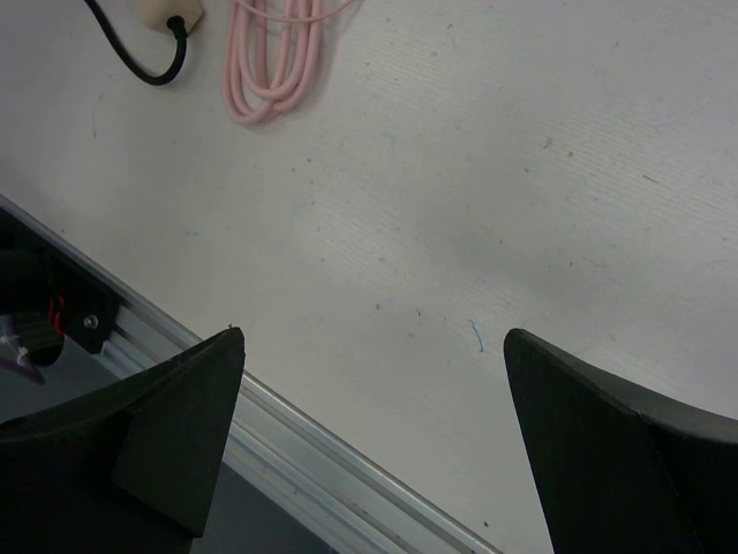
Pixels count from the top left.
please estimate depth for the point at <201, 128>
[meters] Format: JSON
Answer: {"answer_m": 0.377}
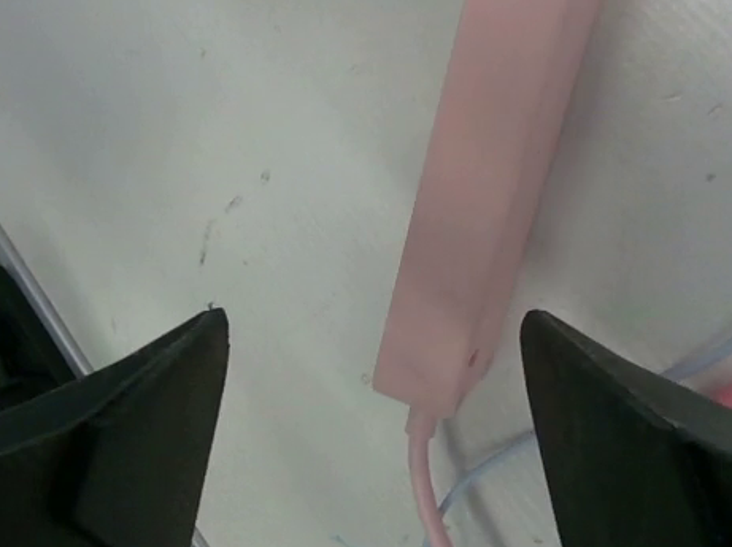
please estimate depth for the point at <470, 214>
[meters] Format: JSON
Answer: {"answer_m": 0.169}
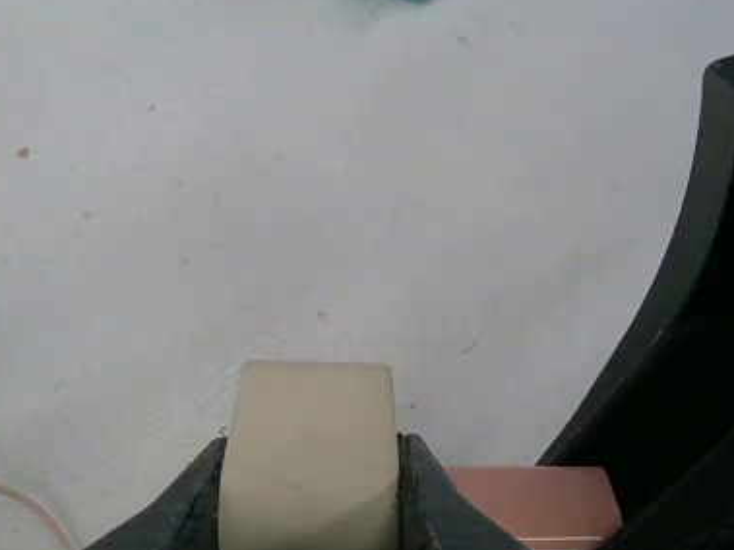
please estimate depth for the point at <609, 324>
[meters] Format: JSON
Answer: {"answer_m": 0.435}
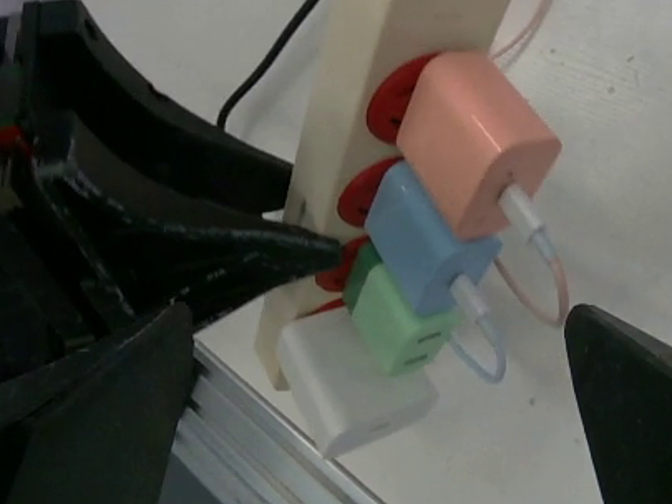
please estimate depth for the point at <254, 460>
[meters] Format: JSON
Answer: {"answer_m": 0.486}
